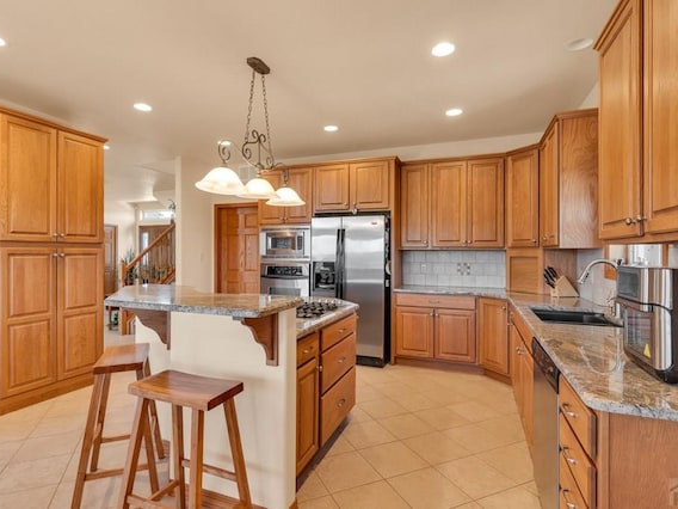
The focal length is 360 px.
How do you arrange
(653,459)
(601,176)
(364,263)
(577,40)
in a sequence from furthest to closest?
(364,263) → (577,40) → (601,176) → (653,459)

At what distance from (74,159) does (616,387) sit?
4167mm

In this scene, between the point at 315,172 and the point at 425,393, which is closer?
the point at 425,393

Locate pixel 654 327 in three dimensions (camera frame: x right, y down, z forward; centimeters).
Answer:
(101, 23, 116)

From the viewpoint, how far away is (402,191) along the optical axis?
4.50 metres

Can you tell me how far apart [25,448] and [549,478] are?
3.12 meters

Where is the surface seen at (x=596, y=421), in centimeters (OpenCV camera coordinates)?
(77, 50, 108)

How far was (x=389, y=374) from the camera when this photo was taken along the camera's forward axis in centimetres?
394

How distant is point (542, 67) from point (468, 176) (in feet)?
5.19

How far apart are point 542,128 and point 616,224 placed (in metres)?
2.91

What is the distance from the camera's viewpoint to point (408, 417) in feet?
9.54

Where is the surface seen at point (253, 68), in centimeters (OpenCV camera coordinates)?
(-63, -136, 262)

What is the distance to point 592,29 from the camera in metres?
2.22

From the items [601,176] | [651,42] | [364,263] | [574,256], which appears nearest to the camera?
[651,42]

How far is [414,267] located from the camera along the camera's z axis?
4.74 meters

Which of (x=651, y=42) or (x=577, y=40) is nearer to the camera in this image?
(x=651, y=42)

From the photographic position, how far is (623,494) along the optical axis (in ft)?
3.40

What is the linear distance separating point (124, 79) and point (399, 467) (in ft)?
11.4

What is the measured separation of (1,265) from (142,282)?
3567 millimetres

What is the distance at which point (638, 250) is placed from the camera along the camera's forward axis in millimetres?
2272

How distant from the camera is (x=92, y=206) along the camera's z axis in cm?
345

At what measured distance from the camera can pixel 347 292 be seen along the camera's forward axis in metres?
4.28

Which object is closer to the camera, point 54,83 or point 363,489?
point 363,489
